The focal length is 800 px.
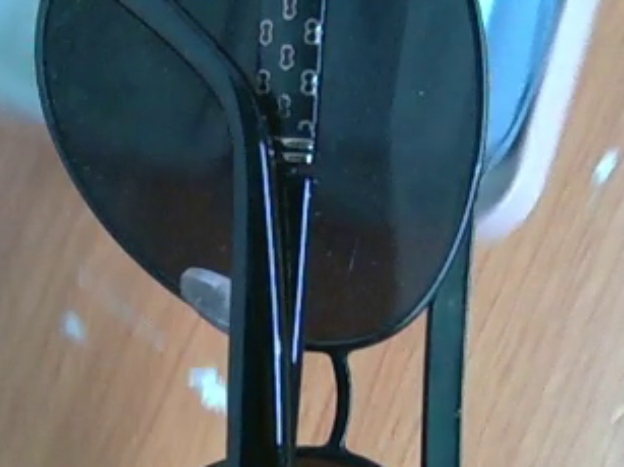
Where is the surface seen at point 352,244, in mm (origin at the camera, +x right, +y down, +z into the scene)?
(5, 1, 93)

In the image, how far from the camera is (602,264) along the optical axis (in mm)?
194

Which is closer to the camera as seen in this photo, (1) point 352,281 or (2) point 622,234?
(1) point 352,281

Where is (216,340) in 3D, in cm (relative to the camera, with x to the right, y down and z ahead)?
(-2.4, 2.7, 19.6)

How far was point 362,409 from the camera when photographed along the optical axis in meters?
0.193

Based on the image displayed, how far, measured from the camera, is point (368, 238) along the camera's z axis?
9.3 cm

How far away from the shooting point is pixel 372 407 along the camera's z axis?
193mm

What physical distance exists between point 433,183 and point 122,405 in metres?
0.130

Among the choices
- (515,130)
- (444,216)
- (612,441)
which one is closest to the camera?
(444,216)

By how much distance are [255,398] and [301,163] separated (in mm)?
25

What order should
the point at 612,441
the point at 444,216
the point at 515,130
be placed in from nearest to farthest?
the point at 444,216, the point at 515,130, the point at 612,441

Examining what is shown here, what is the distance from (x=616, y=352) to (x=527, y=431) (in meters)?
0.028

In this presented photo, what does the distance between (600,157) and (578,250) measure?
0.023 m

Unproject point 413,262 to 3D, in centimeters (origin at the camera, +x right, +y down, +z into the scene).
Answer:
(1.1, 0.3, 9.3)

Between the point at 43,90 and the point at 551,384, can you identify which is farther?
the point at 551,384

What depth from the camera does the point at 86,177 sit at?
98mm

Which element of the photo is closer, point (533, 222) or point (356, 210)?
point (356, 210)

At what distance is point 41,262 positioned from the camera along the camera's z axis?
0.199 metres

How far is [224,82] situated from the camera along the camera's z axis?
8.3 centimetres

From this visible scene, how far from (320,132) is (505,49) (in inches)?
3.48

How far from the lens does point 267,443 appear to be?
0.082 metres

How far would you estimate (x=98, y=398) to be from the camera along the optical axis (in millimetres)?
195

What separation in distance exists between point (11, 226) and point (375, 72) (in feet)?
0.456
